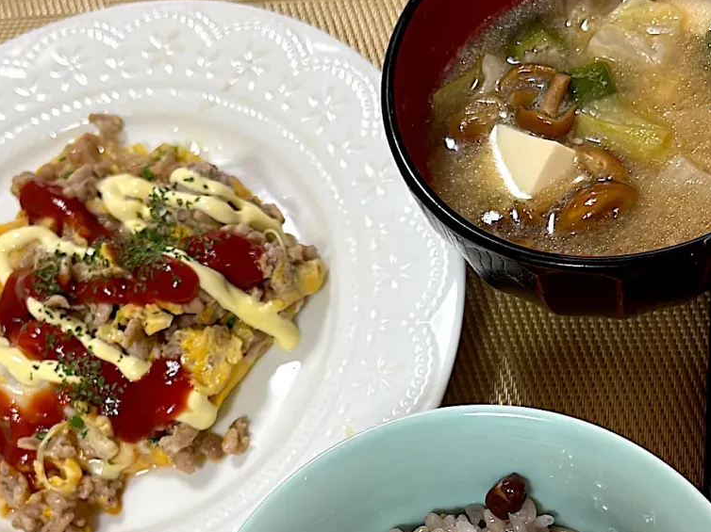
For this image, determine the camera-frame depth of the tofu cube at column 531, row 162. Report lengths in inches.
Approximately 13.1 in

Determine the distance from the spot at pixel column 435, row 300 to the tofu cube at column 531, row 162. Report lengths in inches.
Approximately 2.3 in

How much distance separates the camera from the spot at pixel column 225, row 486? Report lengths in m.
Approximately 0.397 m

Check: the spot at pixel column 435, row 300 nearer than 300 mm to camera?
No

